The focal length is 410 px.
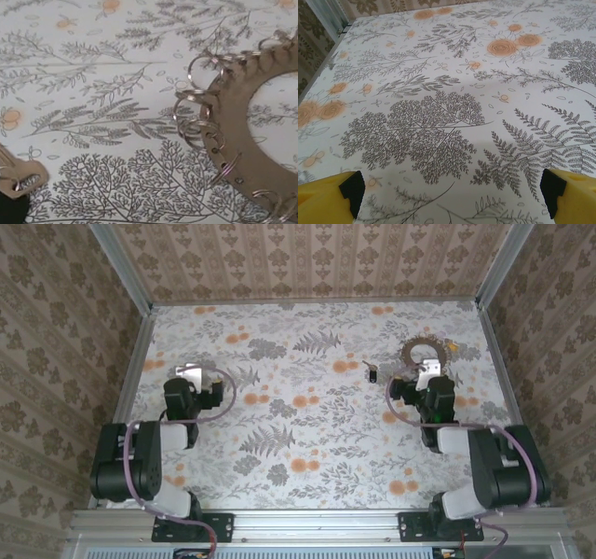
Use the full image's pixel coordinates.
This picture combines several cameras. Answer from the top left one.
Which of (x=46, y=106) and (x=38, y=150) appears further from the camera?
(x=46, y=106)

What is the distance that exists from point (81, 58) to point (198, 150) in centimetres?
11.4

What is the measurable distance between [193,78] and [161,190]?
87 mm

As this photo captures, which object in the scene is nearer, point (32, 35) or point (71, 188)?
point (71, 188)

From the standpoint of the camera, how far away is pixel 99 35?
12.00 inches

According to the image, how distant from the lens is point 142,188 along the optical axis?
20.9 cm

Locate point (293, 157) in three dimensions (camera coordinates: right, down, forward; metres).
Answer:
(0.078, 0.024, 0.214)

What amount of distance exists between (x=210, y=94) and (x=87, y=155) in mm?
82

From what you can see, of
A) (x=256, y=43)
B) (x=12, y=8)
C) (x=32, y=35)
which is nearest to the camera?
(x=256, y=43)

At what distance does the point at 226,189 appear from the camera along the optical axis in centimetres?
20.4

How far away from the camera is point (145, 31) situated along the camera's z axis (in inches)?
11.95

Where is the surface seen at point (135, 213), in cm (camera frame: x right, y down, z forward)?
(-0.7, 5.0, 19.9)

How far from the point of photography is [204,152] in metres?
0.22

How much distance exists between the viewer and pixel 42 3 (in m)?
0.34

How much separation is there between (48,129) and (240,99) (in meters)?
0.12

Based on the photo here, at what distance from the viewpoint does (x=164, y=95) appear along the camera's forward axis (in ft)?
0.84

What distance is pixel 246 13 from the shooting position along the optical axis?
310 millimetres
